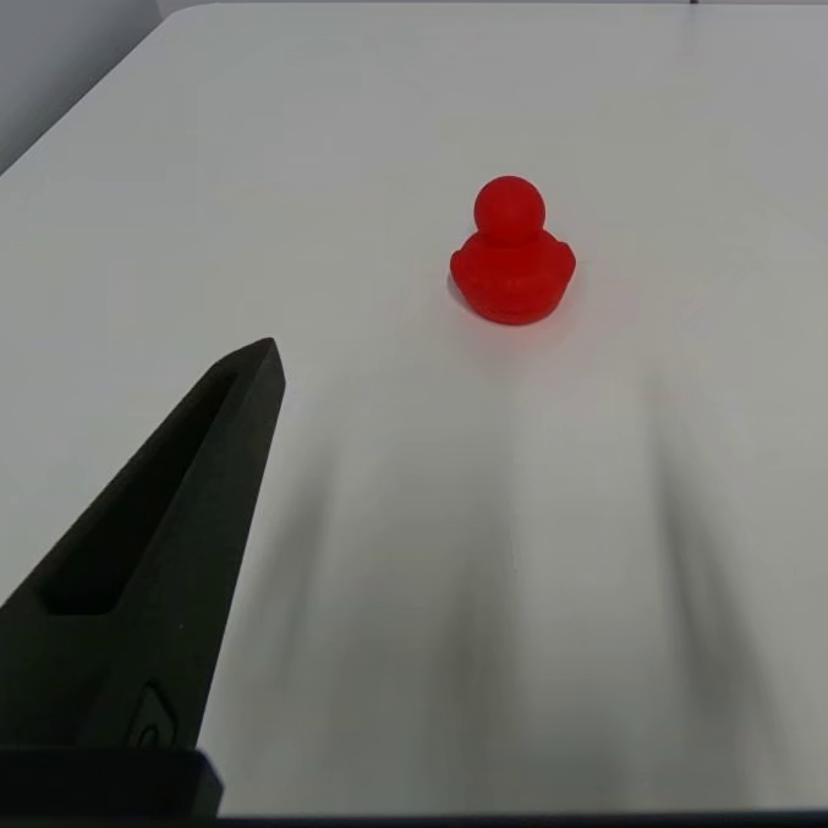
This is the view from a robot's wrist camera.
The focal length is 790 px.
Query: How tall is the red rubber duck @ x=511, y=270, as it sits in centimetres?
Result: about 4.0 cm
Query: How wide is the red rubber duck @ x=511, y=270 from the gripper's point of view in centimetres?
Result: about 3.8 cm
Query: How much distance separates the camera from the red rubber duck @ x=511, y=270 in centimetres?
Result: about 27.8 cm
